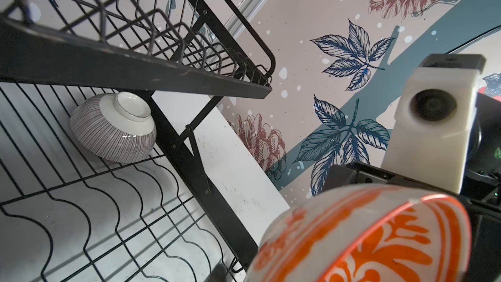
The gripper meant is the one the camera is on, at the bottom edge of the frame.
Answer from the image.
In the photo, the striped bowl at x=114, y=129 is found to the left of the gripper.
To be level with the striped bowl, the gripper must still advance 21.0 cm.
